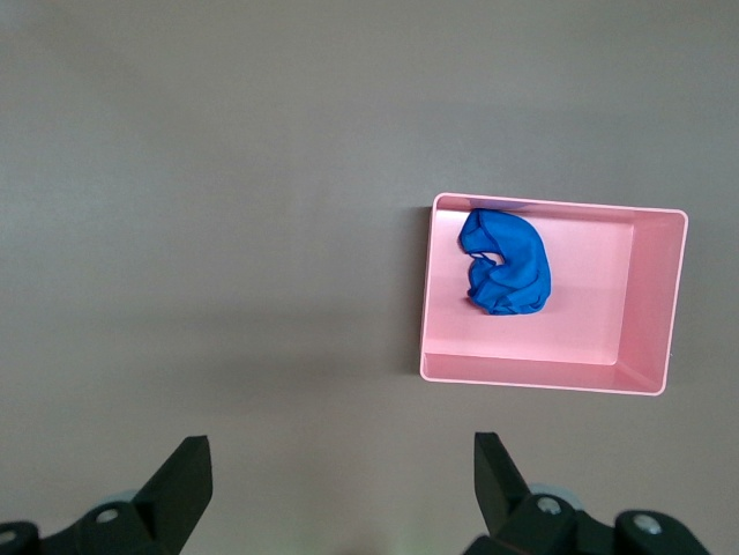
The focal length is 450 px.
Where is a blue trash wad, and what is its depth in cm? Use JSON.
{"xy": [506, 267], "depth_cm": 64.4}
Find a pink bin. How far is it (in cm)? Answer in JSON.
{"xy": [647, 302], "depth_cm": 62.3}
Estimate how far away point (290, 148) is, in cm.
65.9
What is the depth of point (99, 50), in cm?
64.9
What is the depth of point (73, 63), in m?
0.651
